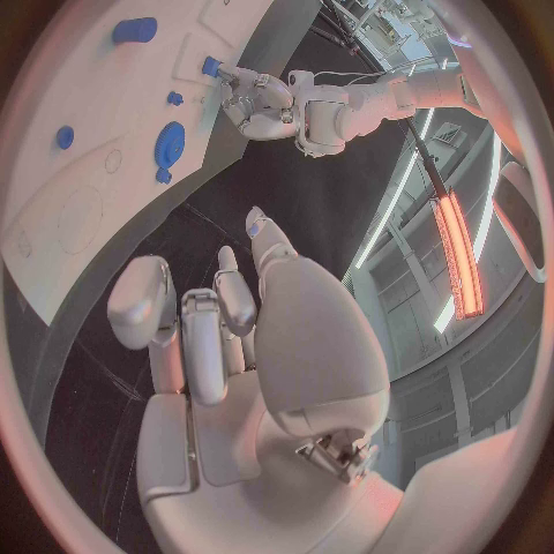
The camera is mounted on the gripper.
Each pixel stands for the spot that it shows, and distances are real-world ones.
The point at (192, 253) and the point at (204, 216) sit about 21.1cm from each other.
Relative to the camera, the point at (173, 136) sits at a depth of 16.9cm.
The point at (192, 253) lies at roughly 82.7cm from the camera.
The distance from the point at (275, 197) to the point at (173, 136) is 79.5cm.
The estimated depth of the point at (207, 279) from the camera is 82.7cm.
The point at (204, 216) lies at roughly 89.8cm from the camera.
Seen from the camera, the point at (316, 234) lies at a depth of 107.6cm.
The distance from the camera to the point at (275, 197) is 91.5cm.
